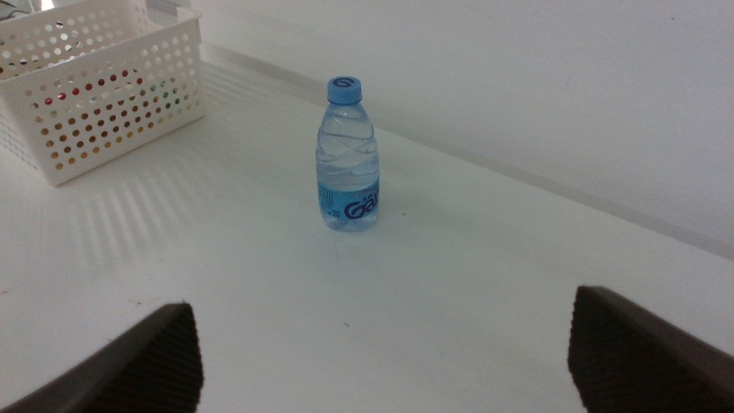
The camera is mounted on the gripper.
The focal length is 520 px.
> In three-dimensional space, how far apart are the surface at <603, 146> and the white perforated dustbin at <103, 93>?
[A] 124 cm
[B] 255 cm
[C] 60 cm
C
> Estimate the camera's range to the white perforated dustbin at <103, 93>.
[A] 63 cm
[B] 16 cm
[C] 32 cm
A
> Can you tell how far the surface at <603, 146> is from the camera?
[A] 61 cm
[B] 92 cm
A
> Find the depth of the bottle at <348, 161>.
[A] 24 cm
[B] 107 cm
[C] 225 cm
[D] 51 cm
D
> Give an estimate of the distance between the surface at <553, 28> and the bottle at <348, 161>.
[A] 4 cm
[B] 8 cm
[C] 15 cm
[D] 28 cm
D
